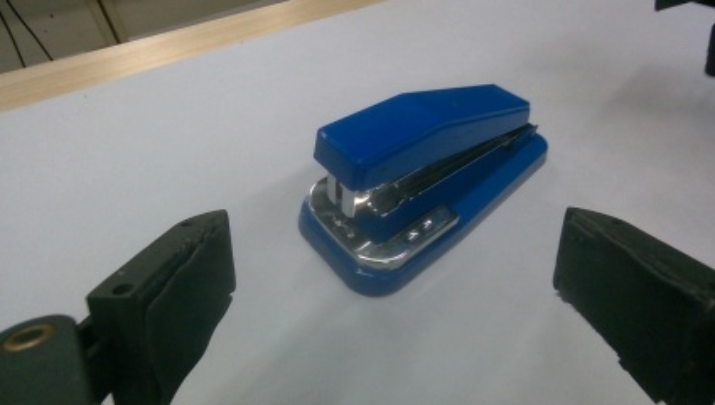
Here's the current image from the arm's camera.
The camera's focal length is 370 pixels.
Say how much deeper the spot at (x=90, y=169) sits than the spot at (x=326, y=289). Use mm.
40
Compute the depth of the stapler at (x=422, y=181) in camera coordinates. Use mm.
153
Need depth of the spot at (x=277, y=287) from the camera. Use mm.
146
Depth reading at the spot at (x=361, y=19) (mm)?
314
